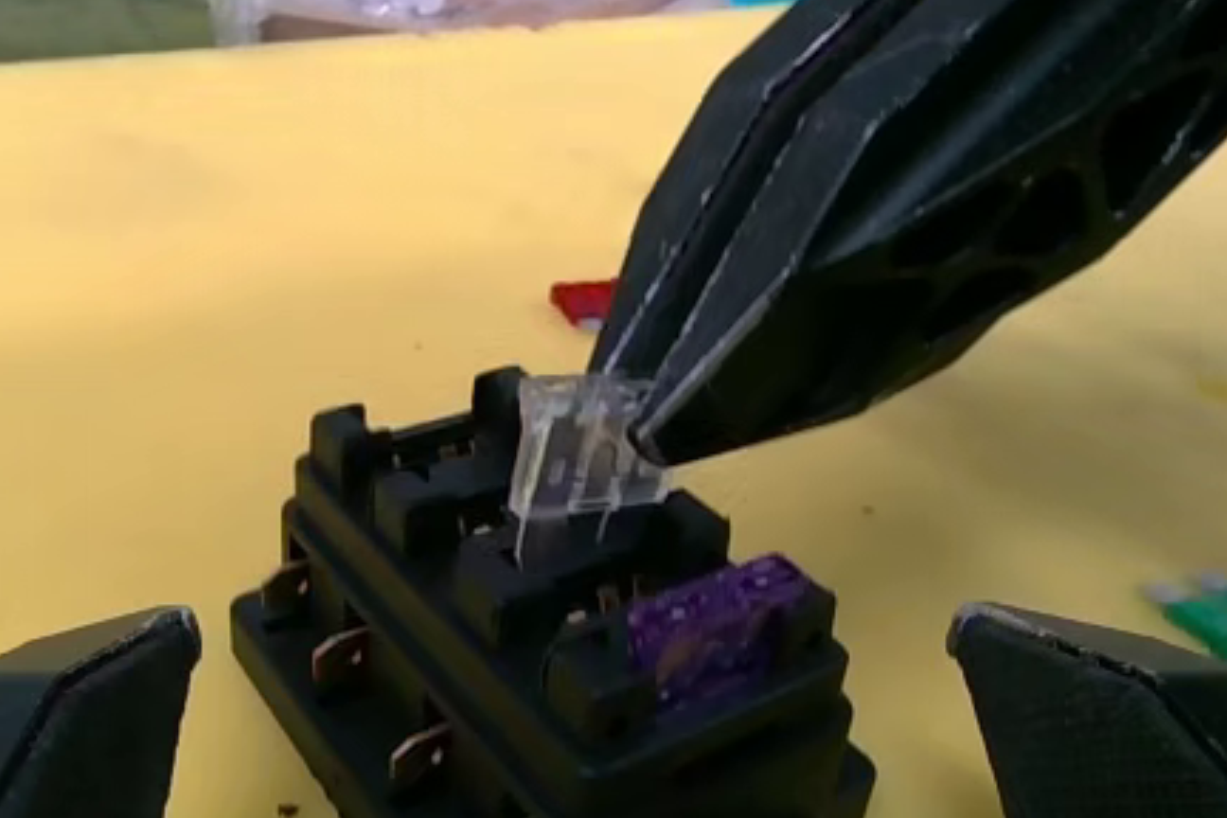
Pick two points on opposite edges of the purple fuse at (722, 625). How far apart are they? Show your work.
True size ≈ 1.1 cm
Edge pixels: (706, 577), (743, 688)
Apparent size = √((743 - 706)² + (688 - 577)²) = 117 px
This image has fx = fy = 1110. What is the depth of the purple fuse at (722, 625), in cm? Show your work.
Depth = focal length × true size / apparent size = 1110 × 1.1 / 117 = 10.4 cm
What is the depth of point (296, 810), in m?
0.126
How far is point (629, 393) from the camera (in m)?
0.102
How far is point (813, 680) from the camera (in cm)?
10.5
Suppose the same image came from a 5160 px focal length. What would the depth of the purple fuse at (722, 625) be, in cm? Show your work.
Depth = focal length × true size / apparent size = 5160 × 1.1 / 117 = 48.5 cm
